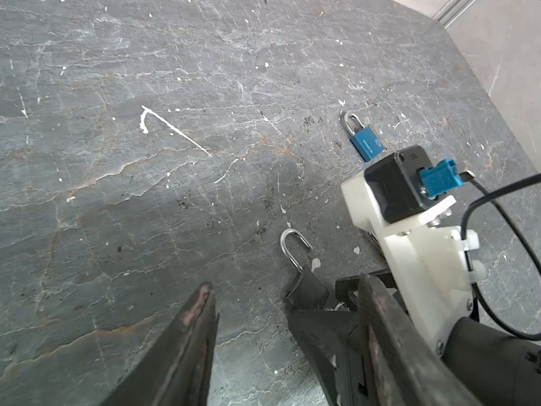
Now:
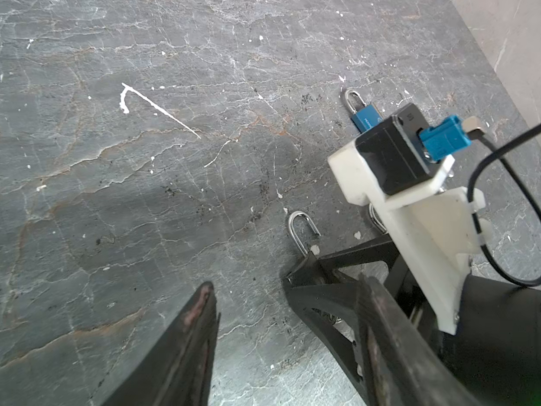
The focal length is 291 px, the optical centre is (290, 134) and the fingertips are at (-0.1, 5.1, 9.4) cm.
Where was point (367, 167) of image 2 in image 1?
[372, 195]
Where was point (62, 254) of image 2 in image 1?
[88, 259]
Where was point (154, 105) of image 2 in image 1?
[170, 125]
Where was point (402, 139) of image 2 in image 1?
[400, 173]
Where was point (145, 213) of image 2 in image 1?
[161, 224]
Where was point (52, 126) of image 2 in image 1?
[81, 143]
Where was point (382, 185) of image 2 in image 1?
[383, 212]
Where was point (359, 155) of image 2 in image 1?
[365, 183]
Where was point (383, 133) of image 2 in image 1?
[386, 166]
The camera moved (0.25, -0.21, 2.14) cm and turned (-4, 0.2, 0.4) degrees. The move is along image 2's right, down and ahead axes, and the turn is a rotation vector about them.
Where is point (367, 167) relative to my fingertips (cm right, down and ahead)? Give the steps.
In image 1: (372, 195)
Lens distortion: small
With the camera's turn undone = (372, 195) rotated by (4, -0.2, -0.4) degrees = (370, 173)
Disparity in y = 173 − 167 = 6 px, too small to triangulate
Estimated depth ≈ 14.1 cm
Right of the camera = (x − centre x) × depth / focal length = (367 − 290) × 14.1 / 291 = 3.7 cm
Down from the camera = (y − centre y) × depth / focal length = (167 − 134) × 14.1 / 291 = 1.6 cm
From the fingertips = (right, down, depth) − fingertips = (3.7, 1.6, 14.1) − (-0.1, 5.1, 9.4) = (3.8, -3.5, 4.7) cm
Would closing now pinch that exact spot? no
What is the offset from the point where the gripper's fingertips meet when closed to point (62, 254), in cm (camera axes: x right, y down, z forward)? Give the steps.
In image 1: (88, 259)
Lens distortion: small
With the camera's turn undone = (88, 259) rotated by (4, -0.2, -0.4) degrees = (93, 237)
Disparity in x = 93 − 62 = 31 px
Pixels from centre = 93 − 290 = -197 px
Depth = (focal length × move right − pixels from centre × move ahead) / disparity = (291 × 0.25 − (-197) × 2.14) / 31 = (72.75 − (-421.58)) / 31 = 494.33 / 31 = 15.9 cm
Right of the camera ≈ -12.4 cm
Down from the camera ≈ 6.2 cm
From the fingertips = (right, down, depth) − fingertips = (-12.4, 6.2, 15.9) − (-0.1, 5.1, 9.4) = (-12.3, 1.1, 6.5) cm
Would closing now pinch that exact spot? no
